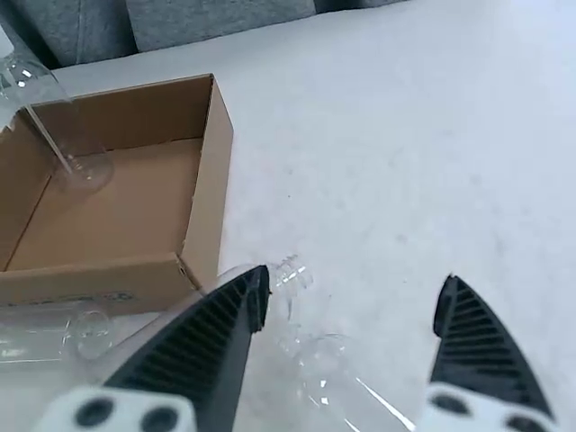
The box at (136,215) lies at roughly 29 centimetres from the camera.
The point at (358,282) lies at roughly 23 centimetres from the camera.
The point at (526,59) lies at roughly 31 centimetres from the camera.
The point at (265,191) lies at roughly 28 centimetres from the camera.
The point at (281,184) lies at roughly 28 centimetres from the camera.
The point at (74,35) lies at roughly 42 centimetres from the camera.
